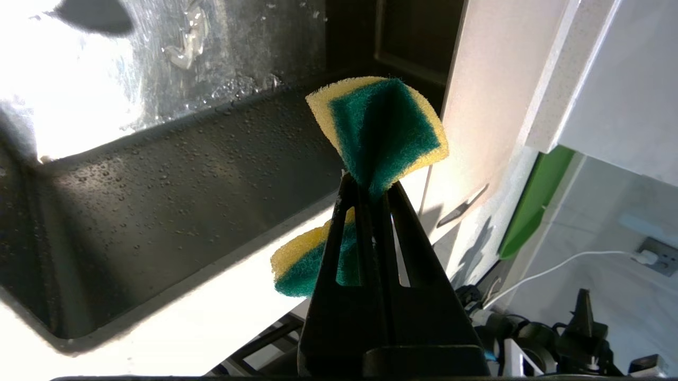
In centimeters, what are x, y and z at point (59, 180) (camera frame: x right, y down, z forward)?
(-25.7, -1.4, 31.4)

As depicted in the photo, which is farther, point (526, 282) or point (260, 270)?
point (526, 282)

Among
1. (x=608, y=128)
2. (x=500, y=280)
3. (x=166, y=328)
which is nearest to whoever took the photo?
(x=166, y=328)

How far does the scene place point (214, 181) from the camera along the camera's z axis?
32.7cm

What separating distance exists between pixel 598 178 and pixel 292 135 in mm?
946

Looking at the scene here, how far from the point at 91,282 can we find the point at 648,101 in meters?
0.701

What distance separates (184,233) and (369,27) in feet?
1.328

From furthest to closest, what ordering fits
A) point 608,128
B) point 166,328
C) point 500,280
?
point 500,280
point 608,128
point 166,328

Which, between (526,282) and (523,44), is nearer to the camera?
(523,44)

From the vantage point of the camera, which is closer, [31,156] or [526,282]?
[31,156]

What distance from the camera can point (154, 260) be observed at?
25.7cm

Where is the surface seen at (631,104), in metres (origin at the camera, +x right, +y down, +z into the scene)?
(0.434, -0.135, 0.510)

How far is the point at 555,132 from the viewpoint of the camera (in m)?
0.574

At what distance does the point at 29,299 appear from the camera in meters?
0.188

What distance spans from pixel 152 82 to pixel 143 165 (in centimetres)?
8.8

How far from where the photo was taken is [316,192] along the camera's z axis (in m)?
0.329

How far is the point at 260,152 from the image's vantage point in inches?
14.27

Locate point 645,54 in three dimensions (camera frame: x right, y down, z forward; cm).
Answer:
(42.4, -19.6, 47.7)

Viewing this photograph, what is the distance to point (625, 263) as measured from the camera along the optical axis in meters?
0.990

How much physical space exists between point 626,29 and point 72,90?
2.216 feet

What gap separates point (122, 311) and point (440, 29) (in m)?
0.480

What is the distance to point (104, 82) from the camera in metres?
0.323

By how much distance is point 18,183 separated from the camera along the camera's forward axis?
27.4 centimetres
